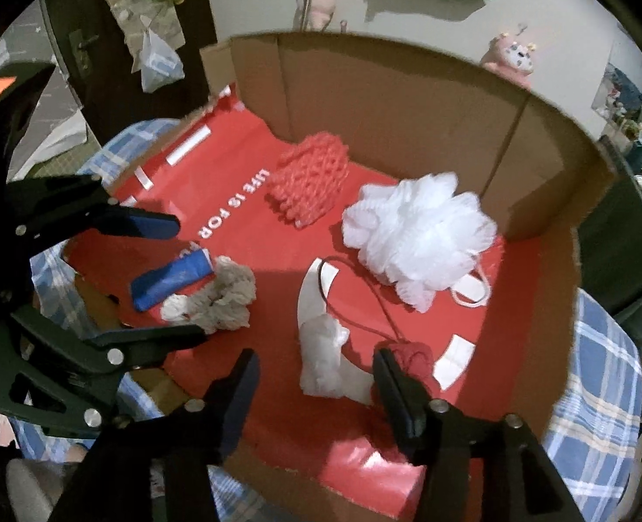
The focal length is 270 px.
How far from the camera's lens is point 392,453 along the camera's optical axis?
11.5 cm

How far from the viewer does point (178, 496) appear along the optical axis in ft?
0.119

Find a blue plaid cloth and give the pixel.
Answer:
(594, 398)

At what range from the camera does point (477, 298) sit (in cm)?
18.5

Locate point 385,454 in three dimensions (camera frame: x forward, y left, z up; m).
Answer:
(0.118, -0.038, -0.107)

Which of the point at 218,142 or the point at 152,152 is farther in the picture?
the point at 218,142

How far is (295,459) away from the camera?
129 mm

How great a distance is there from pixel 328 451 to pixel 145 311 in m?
0.174

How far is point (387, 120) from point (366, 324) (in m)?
0.169

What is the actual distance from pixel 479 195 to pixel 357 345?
167 millimetres

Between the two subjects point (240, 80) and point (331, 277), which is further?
point (240, 80)

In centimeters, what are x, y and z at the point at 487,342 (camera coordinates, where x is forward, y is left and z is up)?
(16.2, -12.3, -5.7)

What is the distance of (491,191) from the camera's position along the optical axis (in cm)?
19.0

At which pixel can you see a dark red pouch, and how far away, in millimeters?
(411, 361), 138 millimeters

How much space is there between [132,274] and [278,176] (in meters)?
0.156

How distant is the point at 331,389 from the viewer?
13.3 cm

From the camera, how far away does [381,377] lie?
0.325 ft

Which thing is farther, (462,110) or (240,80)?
(240,80)

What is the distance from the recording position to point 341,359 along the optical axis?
0.540 feet
